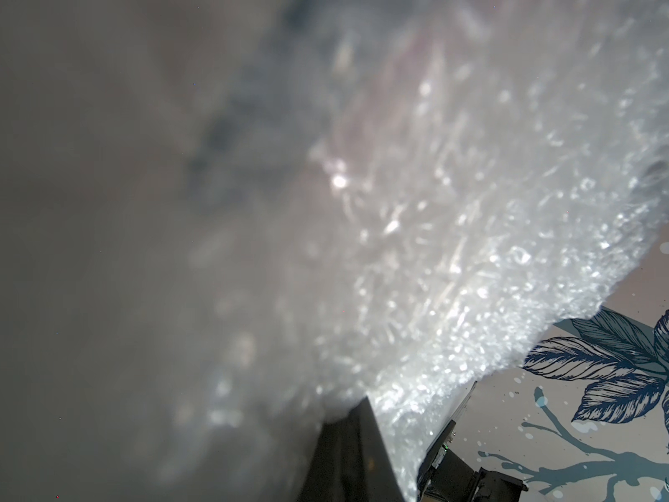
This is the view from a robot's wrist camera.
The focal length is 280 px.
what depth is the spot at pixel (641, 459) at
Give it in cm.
54.8 centimetres

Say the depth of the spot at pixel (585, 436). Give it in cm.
60.3 centimetres

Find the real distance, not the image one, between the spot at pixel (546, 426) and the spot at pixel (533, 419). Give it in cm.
2.6 centimetres

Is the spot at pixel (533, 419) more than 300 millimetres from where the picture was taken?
yes

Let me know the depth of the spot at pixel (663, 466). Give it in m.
0.529 metres

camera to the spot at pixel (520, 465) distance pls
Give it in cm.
67.0 centimetres

